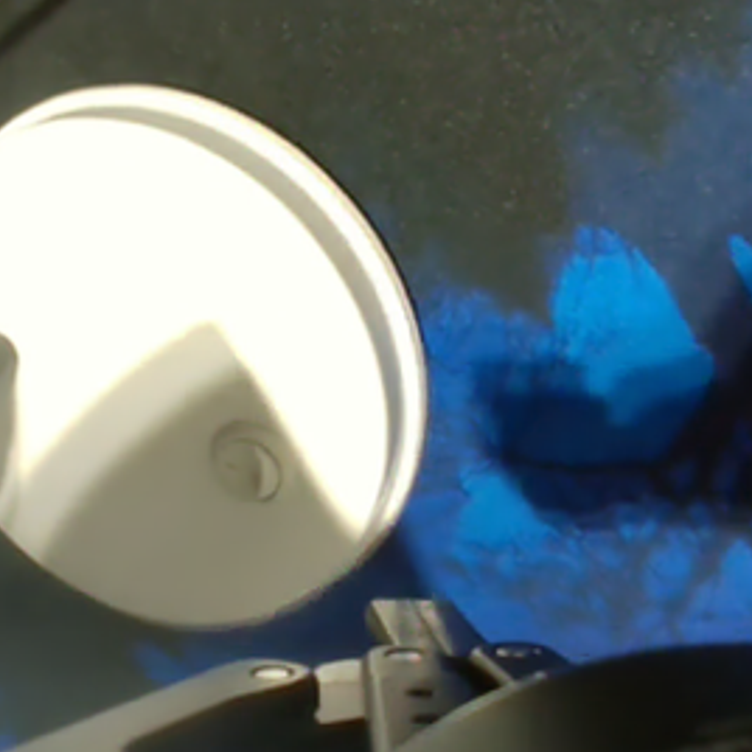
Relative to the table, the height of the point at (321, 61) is 0.0 cm.
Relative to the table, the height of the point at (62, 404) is 2.5 cm.
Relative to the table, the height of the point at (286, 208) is 1.8 cm.
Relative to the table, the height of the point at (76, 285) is 2.3 cm.
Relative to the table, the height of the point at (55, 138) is 1.9 cm.
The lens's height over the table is 26.8 cm.
